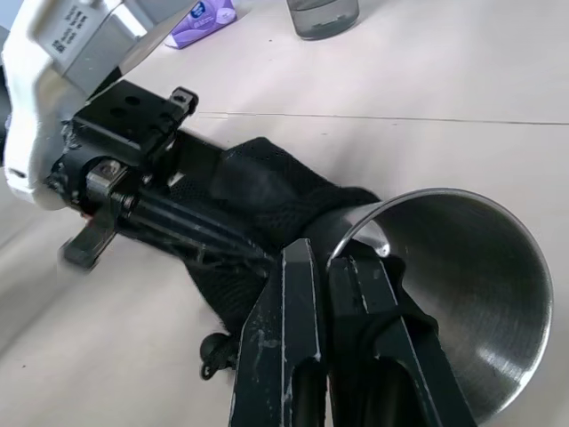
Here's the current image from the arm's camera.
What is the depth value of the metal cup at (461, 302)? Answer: 4.6 in.
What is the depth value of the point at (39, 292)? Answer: 9.5 in.
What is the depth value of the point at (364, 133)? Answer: 10.1 in.
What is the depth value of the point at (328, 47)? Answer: 15.4 in.
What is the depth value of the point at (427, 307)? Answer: 5.0 in.
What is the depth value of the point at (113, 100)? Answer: 5.3 in.
